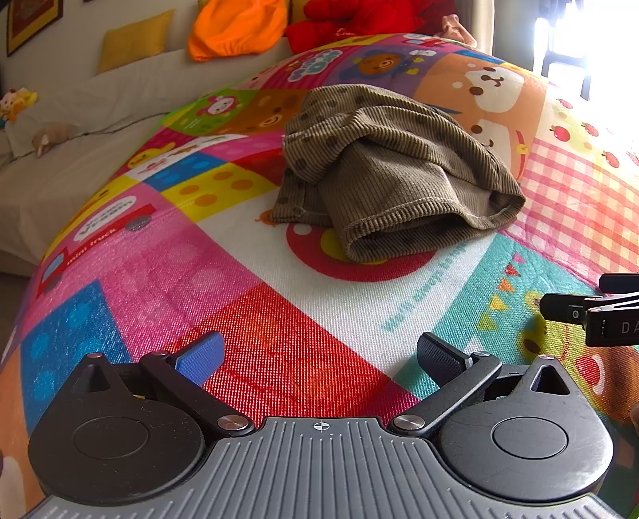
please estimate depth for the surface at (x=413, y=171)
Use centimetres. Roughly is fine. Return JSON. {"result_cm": 20}
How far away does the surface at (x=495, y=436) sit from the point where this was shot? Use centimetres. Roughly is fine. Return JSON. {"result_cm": 5}
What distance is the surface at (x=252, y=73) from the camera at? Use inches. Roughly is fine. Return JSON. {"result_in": 35}
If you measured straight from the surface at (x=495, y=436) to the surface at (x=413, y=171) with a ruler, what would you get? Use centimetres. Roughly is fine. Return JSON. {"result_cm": 19}
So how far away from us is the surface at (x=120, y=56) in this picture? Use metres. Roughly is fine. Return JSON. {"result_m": 0.94}
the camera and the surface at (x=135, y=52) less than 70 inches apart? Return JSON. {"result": true}
